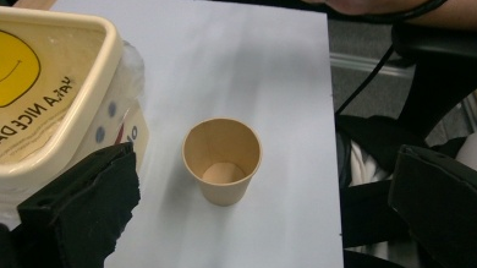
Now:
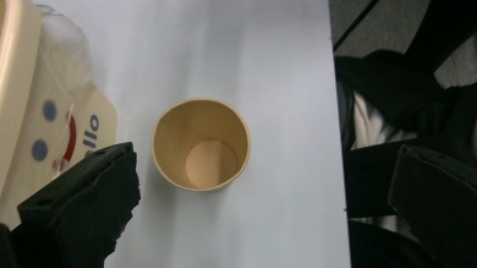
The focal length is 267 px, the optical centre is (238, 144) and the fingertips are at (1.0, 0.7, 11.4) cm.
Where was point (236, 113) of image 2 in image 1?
[253, 131]
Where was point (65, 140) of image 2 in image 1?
[116, 135]
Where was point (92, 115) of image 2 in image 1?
[134, 126]
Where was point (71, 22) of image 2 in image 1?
[138, 54]
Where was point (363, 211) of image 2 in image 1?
[358, 240]
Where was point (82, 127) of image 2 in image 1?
[126, 132]
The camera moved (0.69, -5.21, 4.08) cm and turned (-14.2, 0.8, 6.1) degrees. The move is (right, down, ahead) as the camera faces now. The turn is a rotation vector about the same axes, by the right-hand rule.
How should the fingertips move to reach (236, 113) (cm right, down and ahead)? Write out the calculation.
Same point in image 1: (253, 131)
Lens distortion: small
Corrected for the turn = (253, 131) rotated by (14.2, -0.8, -6.1) degrees = (245, 61)
Shift in y = 61 − 113 = -52 px
Pixels from centre = 61 − 144 = -83 px
Depth = (focal length × move down − pixels from centre × move ahead) ÷ shift = (267 × (-5.21) − (-83) × 4.08) ÷ (-52) = (-1391.07 − (-338.64)) ÷ (-52) = -1052.43 ÷ (-52) = 20.2 cm
Right of the camera = (x − centre x) × depth ÷ focal length = (236 − 238) × 20.2 ÷ 267 = -0.2 cm
Down from the camera = (y − centre y) × depth ÷ focal length = (113 − 144) × 20.2 ÷ 267 = -2.3 cm
From the fingertips = (right, down, depth) − fingertips = (-0.2, -2.3, 20.2) − (1.0, 0.7, 11.4) = (-1.2, -3.0, 8.8) cm
If I closed now, would that point be between the fingertips? no
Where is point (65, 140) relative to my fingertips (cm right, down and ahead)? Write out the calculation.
Same point in image 1: (116, 135)
Lens distortion: small
Corrected for the turn = (116, 135) rotated by (14.2, -0.8, -6.1) degrees = (103, 81)
Shift in y = 81 − 140 = -59 px
Pixels from centre = 81 − 144 = -63 px
Depth = (focal length × move down − pixels from centre × move ahead) ÷ shift = (267 × (-5.21) − (-63) × 4.08) ÷ (-59) = (-1391.07 − (-257.04)) ÷ (-59) = -1134.03 ÷ (-59) = 19.2 cm
Right of the camera ≈ -12.6 cm
Down from the camera ≈ -0.3 cm
From the fingertips = (right, down, depth) − fingertips = (-12.6, -0.3, 19.2) − (1.0, 0.7, 11.4) = (-13.6, -1.0, 7.8) cm
If I closed now, would that point be between the fingertips? no
